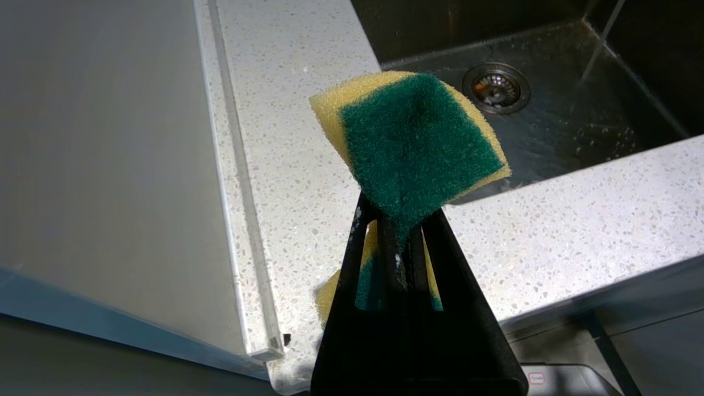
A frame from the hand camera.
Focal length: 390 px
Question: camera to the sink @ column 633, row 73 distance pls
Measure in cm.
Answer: ~68.5 centimetres

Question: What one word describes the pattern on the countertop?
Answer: Speckled

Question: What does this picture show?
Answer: A black gripper holds a green and yellow sponge above a pale speckled counter beside a dark sink.

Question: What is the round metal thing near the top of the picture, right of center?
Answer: A sink drain

